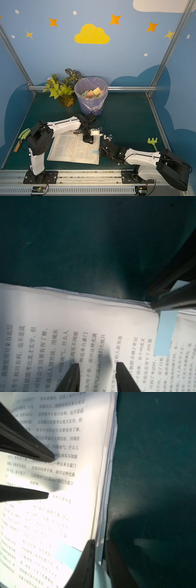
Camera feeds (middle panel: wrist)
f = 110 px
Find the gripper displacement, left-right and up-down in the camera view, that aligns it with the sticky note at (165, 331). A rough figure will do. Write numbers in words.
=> Right seventy-two millimetres, up four millimetres.
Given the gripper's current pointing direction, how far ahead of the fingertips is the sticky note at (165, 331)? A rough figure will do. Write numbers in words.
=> Twenty-seven millimetres.
